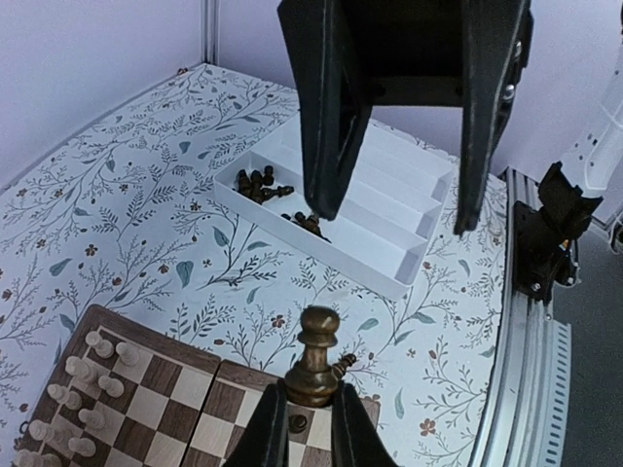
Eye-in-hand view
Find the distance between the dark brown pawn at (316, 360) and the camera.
0.084 m
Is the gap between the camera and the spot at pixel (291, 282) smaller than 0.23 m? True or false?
false
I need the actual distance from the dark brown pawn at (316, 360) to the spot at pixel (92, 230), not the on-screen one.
0.382 m
